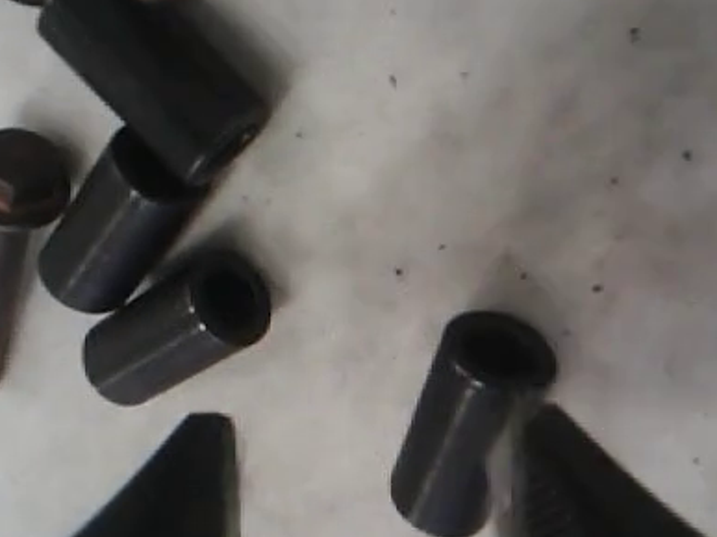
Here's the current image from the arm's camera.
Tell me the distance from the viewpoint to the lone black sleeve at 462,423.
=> 0.136 meters
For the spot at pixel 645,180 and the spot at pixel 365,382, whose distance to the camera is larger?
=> the spot at pixel 365,382
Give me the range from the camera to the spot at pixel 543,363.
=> 0.139 meters
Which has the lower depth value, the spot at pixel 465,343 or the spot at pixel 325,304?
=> the spot at pixel 465,343
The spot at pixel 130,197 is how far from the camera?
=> 0.145 meters
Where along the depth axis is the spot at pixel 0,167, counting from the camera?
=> 0.159 meters
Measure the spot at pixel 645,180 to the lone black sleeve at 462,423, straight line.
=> 0.044 meters
